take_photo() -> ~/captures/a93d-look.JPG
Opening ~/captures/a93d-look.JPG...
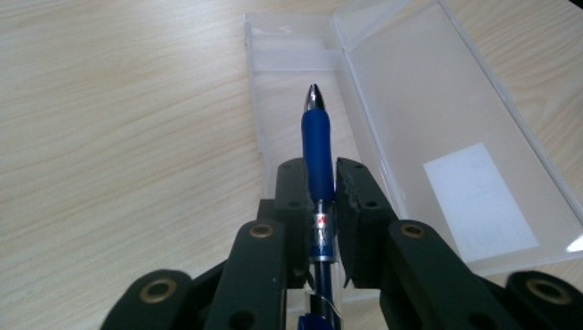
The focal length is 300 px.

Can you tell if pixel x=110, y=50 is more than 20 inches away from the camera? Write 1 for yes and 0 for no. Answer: 0
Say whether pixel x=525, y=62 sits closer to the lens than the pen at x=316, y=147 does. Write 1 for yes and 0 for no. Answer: 0
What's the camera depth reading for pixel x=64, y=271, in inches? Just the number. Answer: 5.6
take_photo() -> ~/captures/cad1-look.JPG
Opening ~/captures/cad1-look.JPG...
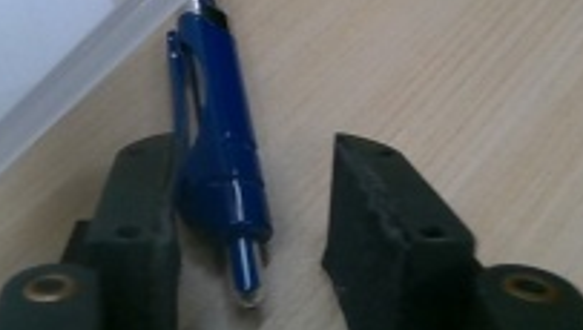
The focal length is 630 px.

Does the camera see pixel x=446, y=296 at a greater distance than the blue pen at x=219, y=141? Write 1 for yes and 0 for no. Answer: 0
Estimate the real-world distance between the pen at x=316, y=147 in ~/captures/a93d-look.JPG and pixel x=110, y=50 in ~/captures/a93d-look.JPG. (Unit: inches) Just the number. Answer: 7.7
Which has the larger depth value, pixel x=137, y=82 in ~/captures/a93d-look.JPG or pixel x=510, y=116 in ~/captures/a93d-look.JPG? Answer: pixel x=137, y=82 in ~/captures/a93d-look.JPG
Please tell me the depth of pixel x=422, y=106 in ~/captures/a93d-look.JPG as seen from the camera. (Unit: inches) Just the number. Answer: 7.1
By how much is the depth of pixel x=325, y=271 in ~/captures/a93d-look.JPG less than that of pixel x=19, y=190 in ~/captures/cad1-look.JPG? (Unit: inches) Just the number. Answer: 1.0
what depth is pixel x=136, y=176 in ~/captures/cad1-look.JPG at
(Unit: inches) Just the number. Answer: 3.3
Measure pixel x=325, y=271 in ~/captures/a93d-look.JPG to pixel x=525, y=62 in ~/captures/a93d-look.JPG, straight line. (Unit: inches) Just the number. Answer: 12.8
